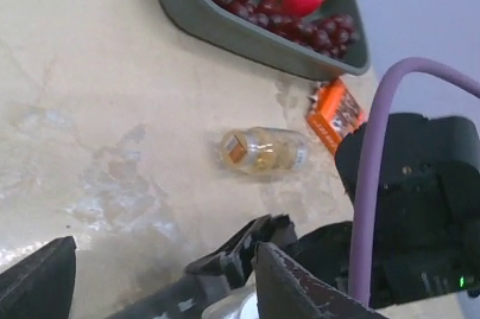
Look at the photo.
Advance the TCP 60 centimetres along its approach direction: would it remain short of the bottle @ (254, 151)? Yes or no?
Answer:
No.
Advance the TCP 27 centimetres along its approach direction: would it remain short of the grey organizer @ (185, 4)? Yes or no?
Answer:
Yes.
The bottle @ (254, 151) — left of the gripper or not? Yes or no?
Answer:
No.
